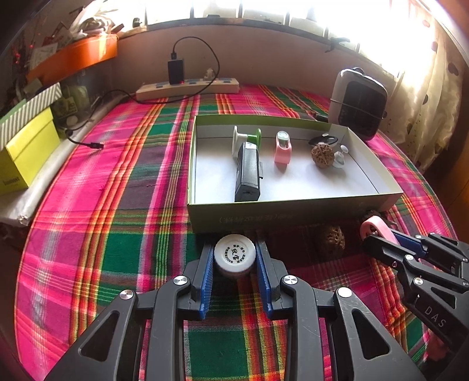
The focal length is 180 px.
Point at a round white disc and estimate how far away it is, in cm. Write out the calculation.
Pixel: (235, 251)
Edge pixels: (214, 256), (255, 256)
Size in pixels = 255 - 214 = 41 px
Physical size ≈ 2.5 cm
Distance from the camera = focal length * physical size / size in pixels = 180 * 2.5 / 41 = 11.0 cm
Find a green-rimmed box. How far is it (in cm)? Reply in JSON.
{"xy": [298, 193], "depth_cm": 17.8}
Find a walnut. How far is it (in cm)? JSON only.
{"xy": [321, 152], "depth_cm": 19.6}
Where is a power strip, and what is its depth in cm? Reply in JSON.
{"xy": [222, 85], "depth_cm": 36.8}
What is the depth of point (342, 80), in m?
0.23
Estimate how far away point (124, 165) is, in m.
0.19
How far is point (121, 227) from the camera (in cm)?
14.0
